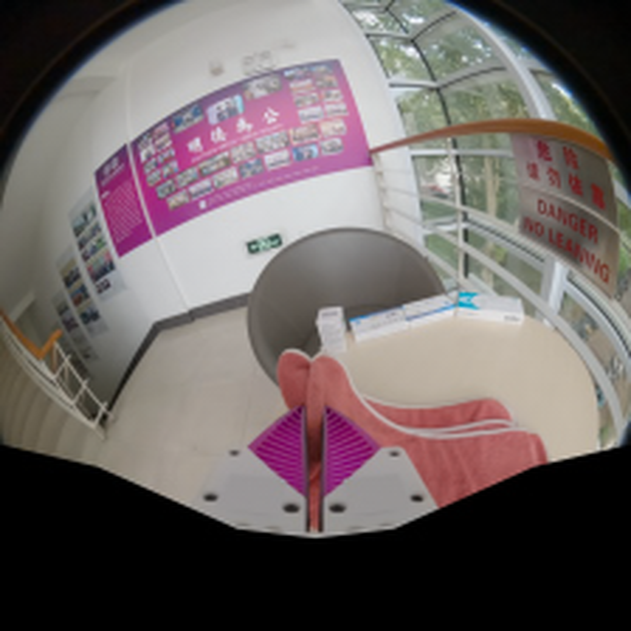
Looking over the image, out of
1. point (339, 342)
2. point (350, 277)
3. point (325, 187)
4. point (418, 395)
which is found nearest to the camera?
point (418, 395)

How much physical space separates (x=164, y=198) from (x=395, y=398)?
99.92 inches

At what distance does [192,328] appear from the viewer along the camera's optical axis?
96.56 inches

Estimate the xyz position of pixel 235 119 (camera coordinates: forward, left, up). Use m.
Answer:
(1.537, 0.701, 1.694)

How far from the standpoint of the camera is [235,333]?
6.994ft

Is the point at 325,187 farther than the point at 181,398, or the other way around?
the point at 325,187

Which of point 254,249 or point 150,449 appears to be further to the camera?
point 254,249

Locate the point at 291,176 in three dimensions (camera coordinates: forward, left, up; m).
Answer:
(1.874, 0.208, 1.189)

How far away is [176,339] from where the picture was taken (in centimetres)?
235.8

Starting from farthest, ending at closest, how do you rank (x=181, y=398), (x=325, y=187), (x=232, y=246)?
(x=232, y=246) > (x=325, y=187) > (x=181, y=398)

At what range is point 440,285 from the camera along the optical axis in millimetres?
919

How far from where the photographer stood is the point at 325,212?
2064mm

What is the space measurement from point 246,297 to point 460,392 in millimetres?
2376

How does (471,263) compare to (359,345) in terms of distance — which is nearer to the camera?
(359,345)

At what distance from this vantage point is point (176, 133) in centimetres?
152.2

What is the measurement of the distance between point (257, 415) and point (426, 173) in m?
2.471

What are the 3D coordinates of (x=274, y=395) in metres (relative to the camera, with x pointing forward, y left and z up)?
(1.414, 0.247, -0.487)

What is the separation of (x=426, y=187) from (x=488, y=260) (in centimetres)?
166.3

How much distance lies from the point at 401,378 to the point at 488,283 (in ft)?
8.476

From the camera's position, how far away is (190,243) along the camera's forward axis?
2.152 metres

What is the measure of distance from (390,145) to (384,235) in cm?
77.9

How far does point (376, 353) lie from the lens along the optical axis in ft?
1.424

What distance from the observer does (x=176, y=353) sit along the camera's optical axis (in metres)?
2.107
